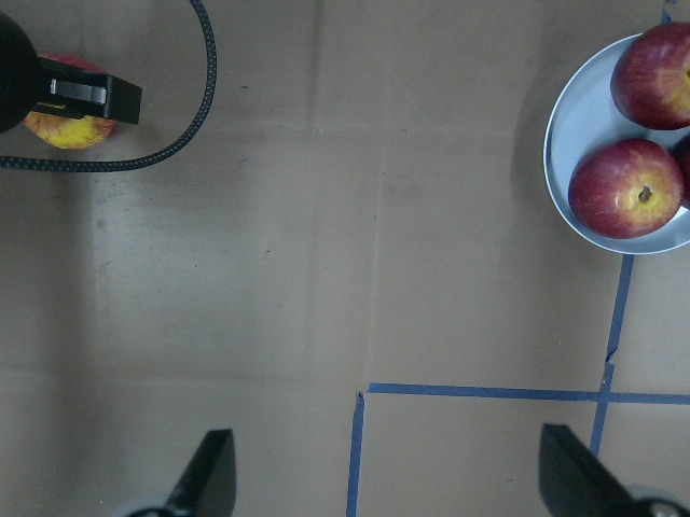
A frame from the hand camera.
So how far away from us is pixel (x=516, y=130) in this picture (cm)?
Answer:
Roughly 43.1 centimetres
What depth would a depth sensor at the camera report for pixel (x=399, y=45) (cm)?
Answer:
Roughly 41.5 centimetres
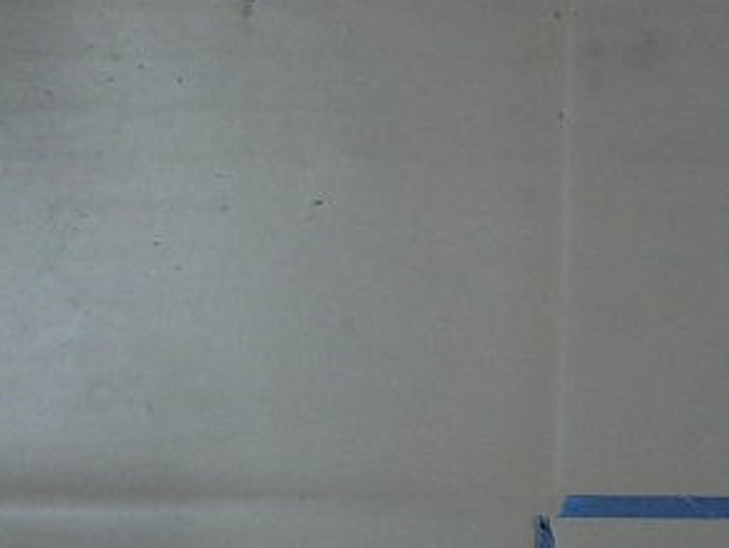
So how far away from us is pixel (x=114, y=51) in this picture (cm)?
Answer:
Roughly 45.3 centimetres
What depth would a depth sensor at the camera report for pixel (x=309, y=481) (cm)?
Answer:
Roughly 49.5 centimetres
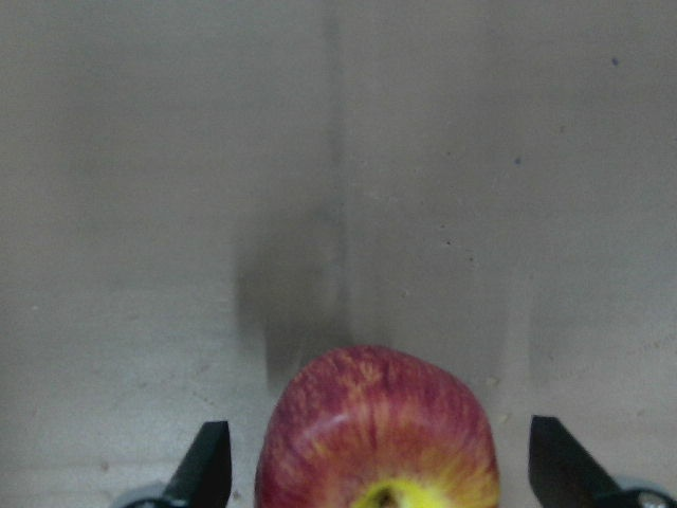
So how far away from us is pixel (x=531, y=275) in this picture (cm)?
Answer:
Roughly 16.8 centimetres
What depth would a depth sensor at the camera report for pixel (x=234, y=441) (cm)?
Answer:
Roughly 16.6 centimetres
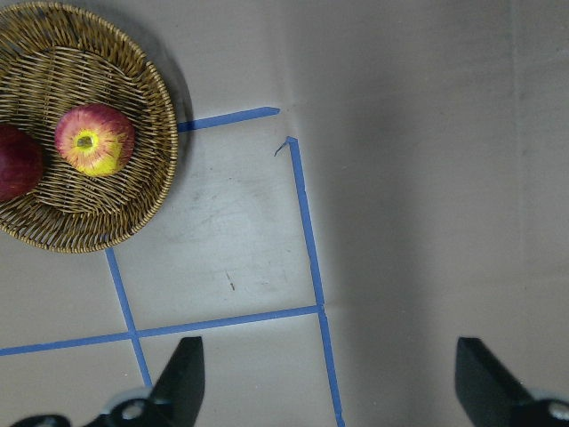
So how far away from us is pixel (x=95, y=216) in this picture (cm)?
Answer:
Roughly 46.3 centimetres
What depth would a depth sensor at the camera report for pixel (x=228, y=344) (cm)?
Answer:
Roughly 50.2 centimetres
